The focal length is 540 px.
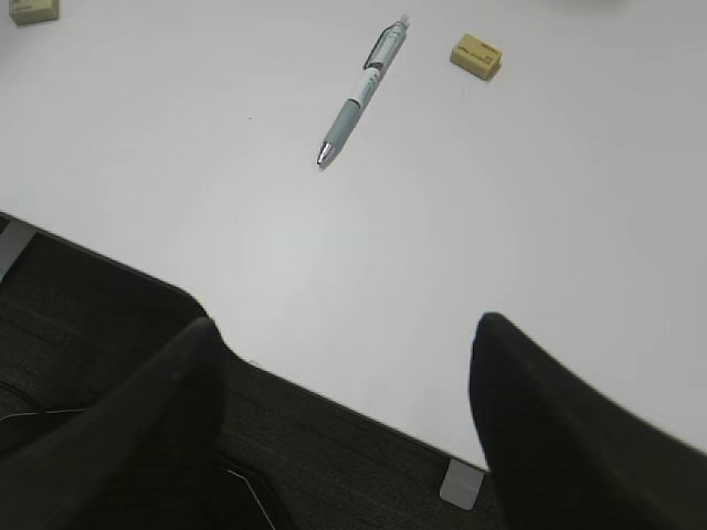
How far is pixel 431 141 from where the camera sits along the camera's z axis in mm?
378

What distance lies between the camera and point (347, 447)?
978 mm

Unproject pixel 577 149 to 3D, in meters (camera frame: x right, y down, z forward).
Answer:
(0.154, -0.065, 0.378)

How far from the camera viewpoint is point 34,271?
1030 millimetres

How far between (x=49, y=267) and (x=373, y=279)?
91.5cm

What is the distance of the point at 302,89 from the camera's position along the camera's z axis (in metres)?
0.394

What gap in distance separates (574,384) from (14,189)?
377mm

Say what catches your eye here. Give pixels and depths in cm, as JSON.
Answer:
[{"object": "eraser", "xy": [475, 56], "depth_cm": 39.7}, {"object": "blue-grip pen", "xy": [361, 98], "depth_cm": 38.3}]

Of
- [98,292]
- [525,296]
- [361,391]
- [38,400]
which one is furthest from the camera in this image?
[98,292]

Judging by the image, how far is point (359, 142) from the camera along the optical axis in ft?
1.236

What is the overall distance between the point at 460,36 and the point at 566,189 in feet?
0.480

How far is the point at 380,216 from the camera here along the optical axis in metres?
0.354

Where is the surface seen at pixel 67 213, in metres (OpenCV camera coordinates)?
(-0.185, -0.019, 0.351)

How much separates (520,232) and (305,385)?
16.7 cm

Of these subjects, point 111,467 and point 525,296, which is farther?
point 525,296

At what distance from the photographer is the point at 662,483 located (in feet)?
0.206

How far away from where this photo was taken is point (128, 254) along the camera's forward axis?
34.0 cm

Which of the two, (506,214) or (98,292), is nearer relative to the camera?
(506,214)
